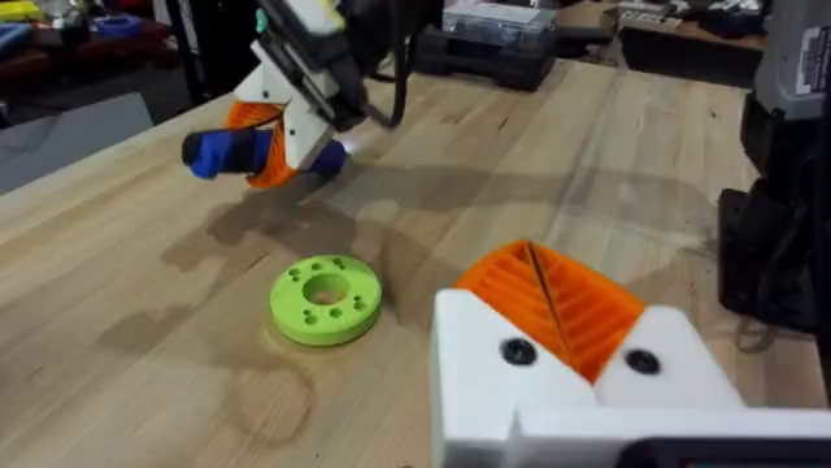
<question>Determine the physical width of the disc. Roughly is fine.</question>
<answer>8 cm</answer>
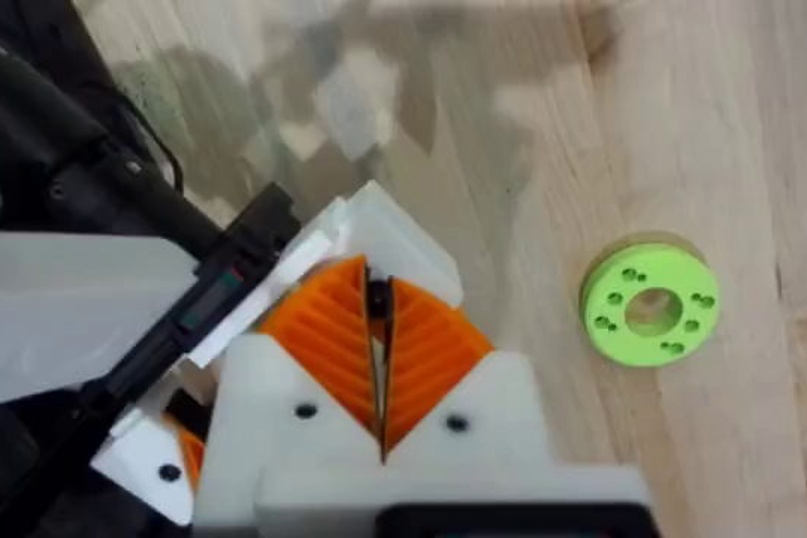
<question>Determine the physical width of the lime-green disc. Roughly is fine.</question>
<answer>9 cm</answer>
